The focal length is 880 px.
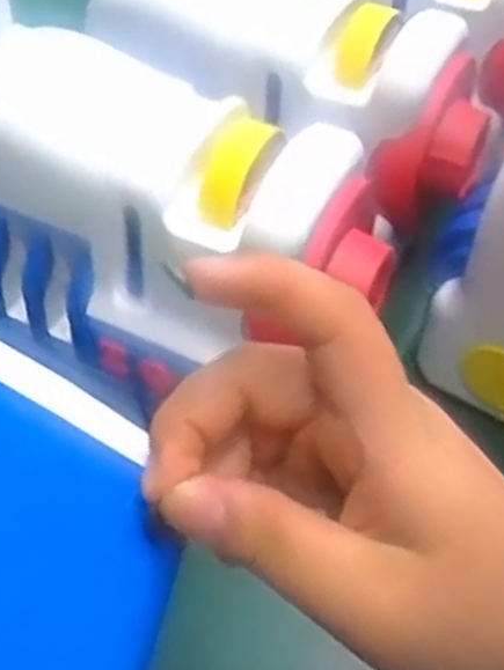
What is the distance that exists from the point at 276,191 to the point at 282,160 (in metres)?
0.017

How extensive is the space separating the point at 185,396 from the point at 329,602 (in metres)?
0.057

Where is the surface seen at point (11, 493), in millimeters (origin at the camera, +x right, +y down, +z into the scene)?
(-56, 36, 203)

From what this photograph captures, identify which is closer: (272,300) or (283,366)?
(272,300)

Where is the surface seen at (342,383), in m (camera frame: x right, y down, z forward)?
(0.020, 0.011, 0.205)

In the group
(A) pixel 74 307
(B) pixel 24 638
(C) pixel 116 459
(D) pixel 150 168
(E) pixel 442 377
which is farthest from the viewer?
(E) pixel 442 377

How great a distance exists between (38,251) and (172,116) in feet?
0.281

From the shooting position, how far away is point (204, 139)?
32.7 cm

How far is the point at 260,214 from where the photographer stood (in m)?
0.311

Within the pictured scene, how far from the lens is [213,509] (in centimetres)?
21.4

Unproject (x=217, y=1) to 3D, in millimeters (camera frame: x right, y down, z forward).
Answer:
(-17, -163, 418)

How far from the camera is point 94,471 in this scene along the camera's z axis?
217mm

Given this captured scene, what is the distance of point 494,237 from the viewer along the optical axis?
34.6 centimetres

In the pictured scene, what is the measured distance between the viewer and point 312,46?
15.64 inches

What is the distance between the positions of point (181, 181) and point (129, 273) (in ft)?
0.186

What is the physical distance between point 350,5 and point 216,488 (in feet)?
0.912

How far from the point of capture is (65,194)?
1.121 ft

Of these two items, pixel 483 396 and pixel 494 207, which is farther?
pixel 483 396

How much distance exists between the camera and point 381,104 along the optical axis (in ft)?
1.255

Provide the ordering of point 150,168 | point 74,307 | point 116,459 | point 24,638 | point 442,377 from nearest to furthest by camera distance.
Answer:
point 24,638 < point 116,459 < point 150,168 < point 74,307 < point 442,377

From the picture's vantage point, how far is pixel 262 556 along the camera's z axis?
211 millimetres

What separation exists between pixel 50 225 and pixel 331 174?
0.118 metres

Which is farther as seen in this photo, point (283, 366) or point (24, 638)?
point (283, 366)
